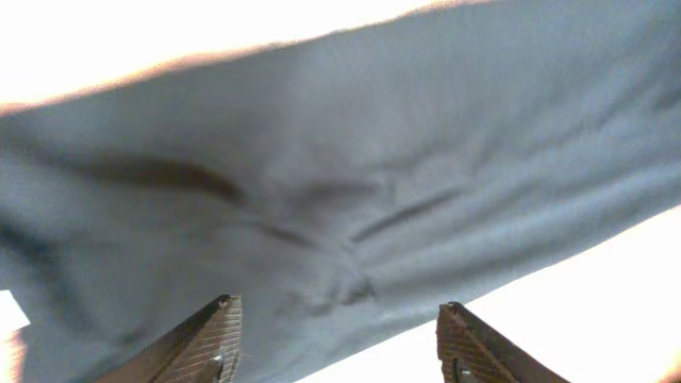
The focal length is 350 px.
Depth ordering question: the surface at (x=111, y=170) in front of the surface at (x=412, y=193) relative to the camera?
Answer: Yes.
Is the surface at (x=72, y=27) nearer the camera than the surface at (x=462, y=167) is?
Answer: Yes.
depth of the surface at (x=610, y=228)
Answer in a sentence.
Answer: The estimated depth of the surface at (x=610, y=228) from the camera is 28.0 centimetres.
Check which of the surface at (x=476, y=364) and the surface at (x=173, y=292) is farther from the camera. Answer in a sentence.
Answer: Of the surface at (x=476, y=364) and the surface at (x=173, y=292), the one sitting further away is the surface at (x=173, y=292).
